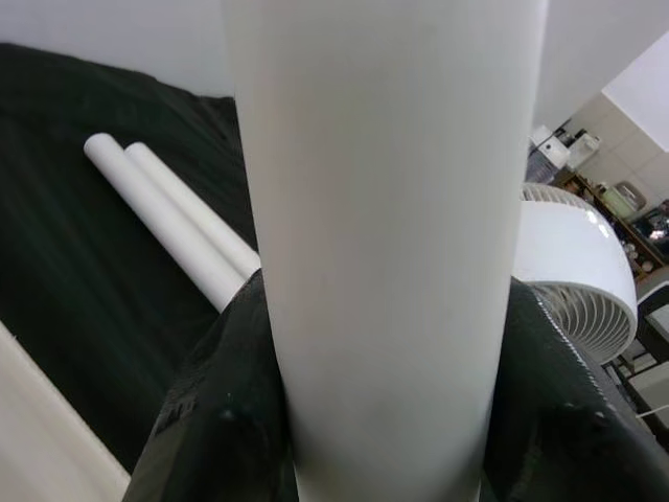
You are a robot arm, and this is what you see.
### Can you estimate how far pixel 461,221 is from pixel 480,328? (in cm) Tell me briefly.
Taking depth into account, pixel 480,328 and pixel 461,221 are 1.5 centimetres apart.

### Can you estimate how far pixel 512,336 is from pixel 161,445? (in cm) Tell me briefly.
Taking depth into account, pixel 161,445 and pixel 512,336 are 5.1 centimetres apart.

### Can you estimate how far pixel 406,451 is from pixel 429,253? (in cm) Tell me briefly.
Taking depth into account, pixel 429,253 and pixel 406,451 are 2.8 centimetres apart.

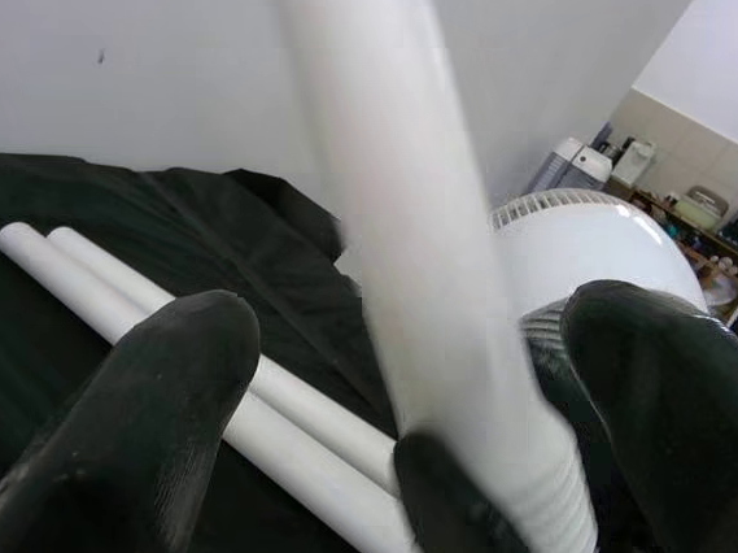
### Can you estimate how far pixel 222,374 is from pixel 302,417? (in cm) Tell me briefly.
Taking depth into account, pixel 302,417 and pixel 222,374 are 30.7 centimetres apart.

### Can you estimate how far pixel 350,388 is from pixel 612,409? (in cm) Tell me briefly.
Taking depth into account, pixel 612,409 and pixel 350,388 are 36.6 centimetres apart.

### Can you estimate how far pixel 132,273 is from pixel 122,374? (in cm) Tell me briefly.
Taking depth into account, pixel 122,374 and pixel 132,273 are 38.2 centimetres apart.

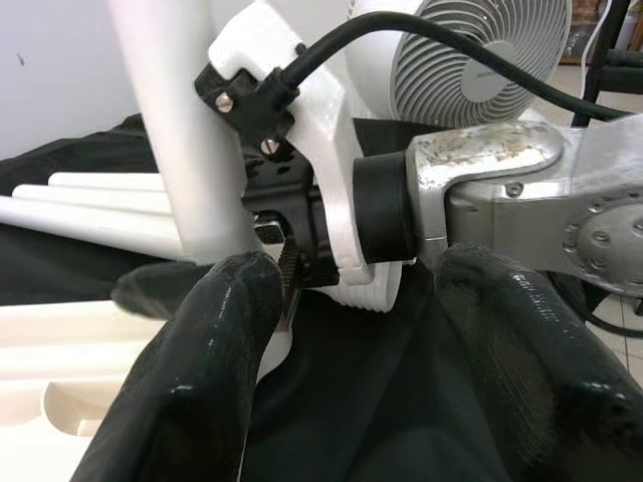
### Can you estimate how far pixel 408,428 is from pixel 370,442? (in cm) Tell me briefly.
Taking depth into account, pixel 370,442 and pixel 408,428 are 1.8 centimetres apart.

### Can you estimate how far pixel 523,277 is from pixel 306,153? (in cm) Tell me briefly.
Taking depth into account, pixel 306,153 and pixel 523,277 are 8.6 centimetres apart.

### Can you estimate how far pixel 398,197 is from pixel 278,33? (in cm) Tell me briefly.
Taking depth into account, pixel 278,33 and pixel 398,197 are 6.7 centimetres apart.

